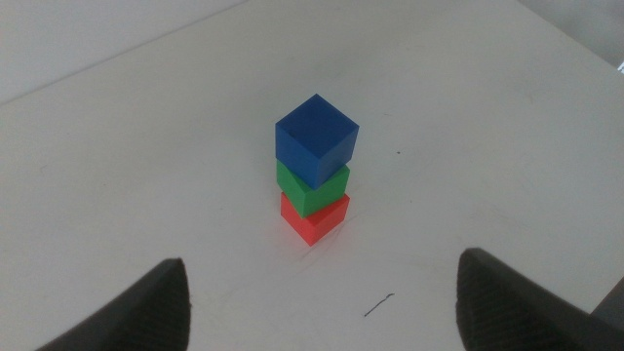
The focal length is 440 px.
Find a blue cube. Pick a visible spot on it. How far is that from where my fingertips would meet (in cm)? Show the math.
Where the fingertips would meet: at (330, 283), depth ~ 11.9 cm
Blue cube: at (315, 132), depth ~ 35.2 cm
Forward = object depth - fingertip depth = 35.2 - 11.9 = 23.3 cm
Right of the fingertips ~ -0.5 cm
Down from the fingertips ~ -6.5 cm
Distance = sqrt(forward**2 + right**2 + down**2) = sqrt(23.3**2 + (-0.5)**2 + (-6.5)**2) = 24.2 cm
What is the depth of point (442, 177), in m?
0.53
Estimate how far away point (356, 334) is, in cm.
42.4
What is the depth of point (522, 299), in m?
0.09
